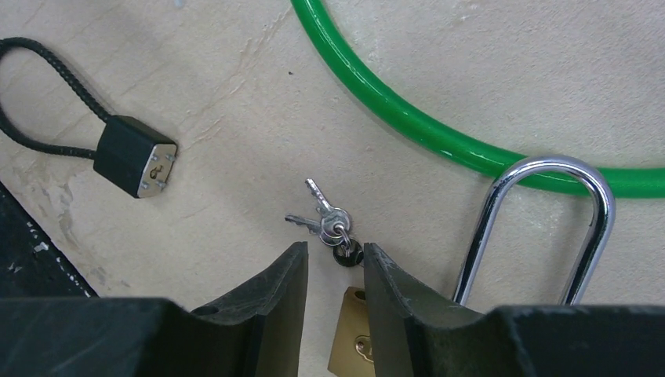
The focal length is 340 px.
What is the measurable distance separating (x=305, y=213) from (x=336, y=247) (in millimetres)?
23

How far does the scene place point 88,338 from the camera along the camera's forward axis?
0.03 m

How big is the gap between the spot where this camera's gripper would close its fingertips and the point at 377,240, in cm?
2.6

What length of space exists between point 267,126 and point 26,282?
0.21m

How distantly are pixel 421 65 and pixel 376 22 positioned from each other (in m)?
0.03

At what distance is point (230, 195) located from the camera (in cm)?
18.0

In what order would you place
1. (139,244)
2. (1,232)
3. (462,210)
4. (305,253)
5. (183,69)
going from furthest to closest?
1. (1,232)
2. (139,244)
3. (183,69)
4. (462,210)
5. (305,253)

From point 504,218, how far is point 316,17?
0.12 m

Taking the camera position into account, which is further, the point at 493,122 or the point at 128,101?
the point at 128,101

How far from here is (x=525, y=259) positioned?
14.8 cm

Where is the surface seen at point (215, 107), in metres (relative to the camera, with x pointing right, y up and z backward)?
(-0.063, 0.044, -0.173)

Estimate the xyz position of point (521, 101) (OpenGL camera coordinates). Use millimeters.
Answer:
(75, 37, -139)

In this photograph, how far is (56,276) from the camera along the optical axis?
219 mm

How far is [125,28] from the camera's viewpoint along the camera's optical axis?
179mm

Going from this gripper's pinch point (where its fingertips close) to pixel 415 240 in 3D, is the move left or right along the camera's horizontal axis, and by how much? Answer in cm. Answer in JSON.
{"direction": "right", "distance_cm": 3.8}

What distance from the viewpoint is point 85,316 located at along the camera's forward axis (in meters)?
0.03

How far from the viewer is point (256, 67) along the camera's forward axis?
0.16 m

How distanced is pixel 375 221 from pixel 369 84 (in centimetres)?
6.3

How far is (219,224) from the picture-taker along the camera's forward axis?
7.27 inches

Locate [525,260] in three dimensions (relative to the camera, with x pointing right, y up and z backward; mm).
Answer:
(82, -29, -148)

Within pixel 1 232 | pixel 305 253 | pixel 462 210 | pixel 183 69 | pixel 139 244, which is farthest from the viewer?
pixel 1 232

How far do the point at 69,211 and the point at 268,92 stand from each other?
155mm

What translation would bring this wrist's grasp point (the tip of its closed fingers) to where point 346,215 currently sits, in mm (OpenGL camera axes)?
(5, 15, -17)

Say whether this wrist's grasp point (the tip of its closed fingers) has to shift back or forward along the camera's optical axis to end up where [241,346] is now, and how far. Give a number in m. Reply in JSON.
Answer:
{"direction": "back", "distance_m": 0.100}

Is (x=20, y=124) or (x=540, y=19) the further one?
(x=20, y=124)

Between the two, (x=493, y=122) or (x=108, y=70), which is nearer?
(x=493, y=122)

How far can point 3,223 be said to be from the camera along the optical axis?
0.22m
